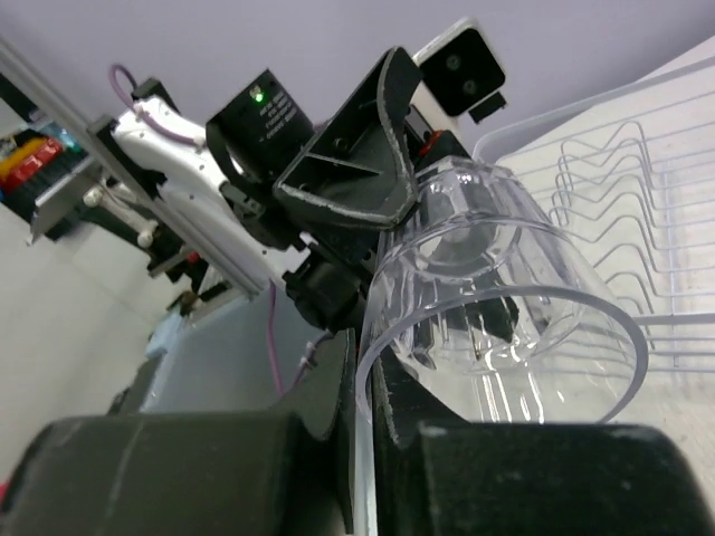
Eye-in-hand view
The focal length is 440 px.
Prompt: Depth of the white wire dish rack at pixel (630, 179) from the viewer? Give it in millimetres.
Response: 525 mm

